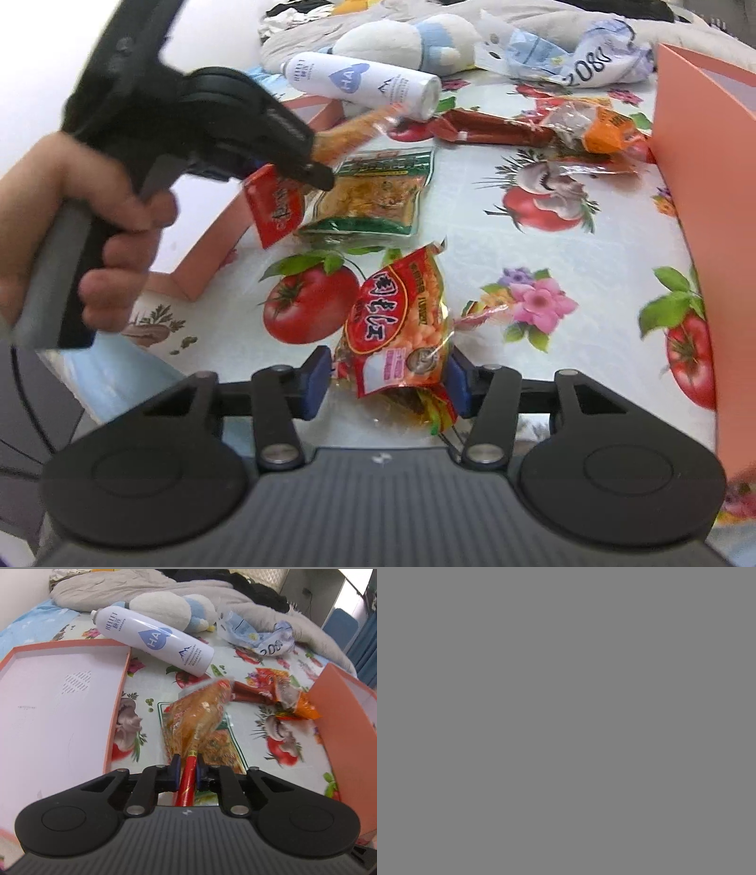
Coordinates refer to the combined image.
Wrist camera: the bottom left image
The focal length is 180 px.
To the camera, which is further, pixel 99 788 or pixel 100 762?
pixel 100 762

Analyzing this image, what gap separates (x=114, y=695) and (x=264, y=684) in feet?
0.919

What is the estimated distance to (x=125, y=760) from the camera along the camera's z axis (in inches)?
7.70

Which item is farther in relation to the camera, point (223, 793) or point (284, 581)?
point (284, 581)

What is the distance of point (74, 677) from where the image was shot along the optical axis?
0.254m

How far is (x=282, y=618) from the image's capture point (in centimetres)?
53.8

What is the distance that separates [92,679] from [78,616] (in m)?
0.345

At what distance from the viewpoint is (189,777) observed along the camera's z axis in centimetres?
11.6

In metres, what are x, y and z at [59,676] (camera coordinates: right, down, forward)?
(-0.232, -0.072, 0.247)

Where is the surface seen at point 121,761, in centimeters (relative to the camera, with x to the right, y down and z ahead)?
(-7.9, 5.4, 19.4)

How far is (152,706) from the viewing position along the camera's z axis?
25.6 cm

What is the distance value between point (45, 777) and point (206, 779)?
0.193m

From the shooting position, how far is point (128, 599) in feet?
1.287

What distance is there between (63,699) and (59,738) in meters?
0.071

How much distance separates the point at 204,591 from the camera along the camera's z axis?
437mm

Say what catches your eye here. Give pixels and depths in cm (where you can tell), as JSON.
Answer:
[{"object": "flat orange snack packet", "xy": [200, 715]}, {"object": "flowered cloth", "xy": [245, 726], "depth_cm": 26.8}, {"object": "dark red stick packet", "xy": [250, 691], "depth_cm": 29.0}, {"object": "white spray can", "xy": [155, 639], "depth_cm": 25.5}, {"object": "open coral box", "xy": [59, 701], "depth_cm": 21.9}, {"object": "torn orange wrapper", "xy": [304, 708], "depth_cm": 27.3}]

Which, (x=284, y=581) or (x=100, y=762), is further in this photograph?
(x=284, y=581)

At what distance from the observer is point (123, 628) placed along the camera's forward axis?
9.53 inches
